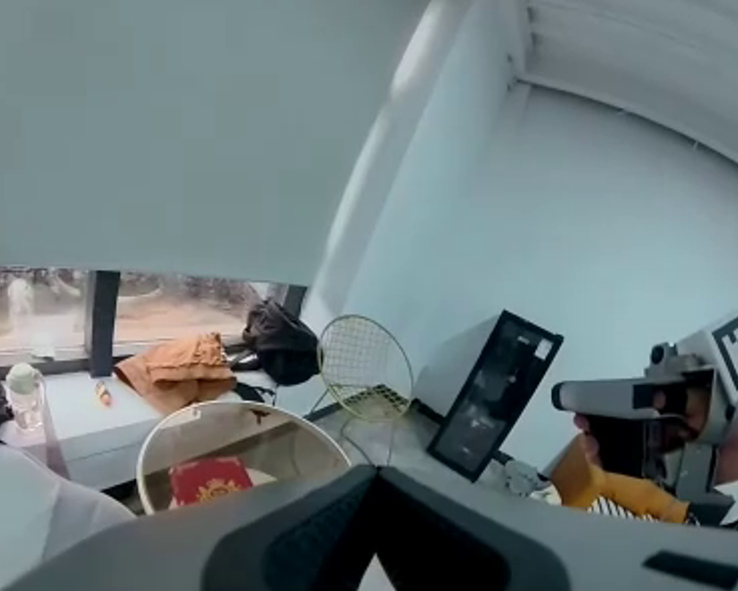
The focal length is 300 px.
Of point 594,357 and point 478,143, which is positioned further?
point 478,143

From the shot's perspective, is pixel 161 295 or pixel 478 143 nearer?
pixel 161 295

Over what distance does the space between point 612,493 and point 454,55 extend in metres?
2.611

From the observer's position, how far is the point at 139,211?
0.730 meters

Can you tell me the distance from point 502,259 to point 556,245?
0.387 meters

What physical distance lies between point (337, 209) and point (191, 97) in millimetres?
809

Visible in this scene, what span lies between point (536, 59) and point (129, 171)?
8.636 feet

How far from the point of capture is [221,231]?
97.9cm

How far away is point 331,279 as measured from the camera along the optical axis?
4.836ft

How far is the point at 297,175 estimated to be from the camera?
115.5 cm

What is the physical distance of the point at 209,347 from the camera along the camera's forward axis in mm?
1053

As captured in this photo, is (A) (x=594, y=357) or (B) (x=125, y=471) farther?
(A) (x=594, y=357)

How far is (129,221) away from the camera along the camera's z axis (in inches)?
28.23

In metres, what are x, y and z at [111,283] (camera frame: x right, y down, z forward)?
(-0.779, -0.051, 0.763)

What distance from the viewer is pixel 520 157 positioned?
1.985 m

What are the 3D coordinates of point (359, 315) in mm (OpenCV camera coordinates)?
(-48, 104, 1575)

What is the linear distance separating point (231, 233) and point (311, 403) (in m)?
0.913

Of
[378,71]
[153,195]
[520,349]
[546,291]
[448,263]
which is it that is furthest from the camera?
[448,263]

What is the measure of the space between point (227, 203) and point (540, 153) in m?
2.085

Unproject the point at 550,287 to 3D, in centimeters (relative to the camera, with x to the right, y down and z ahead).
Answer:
(123.2, -7.2, 187.5)

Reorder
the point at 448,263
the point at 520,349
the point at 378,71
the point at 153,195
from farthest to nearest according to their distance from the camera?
the point at 448,263 > the point at 520,349 > the point at 378,71 > the point at 153,195

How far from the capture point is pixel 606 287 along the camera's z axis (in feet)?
5.590

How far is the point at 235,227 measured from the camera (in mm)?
1020
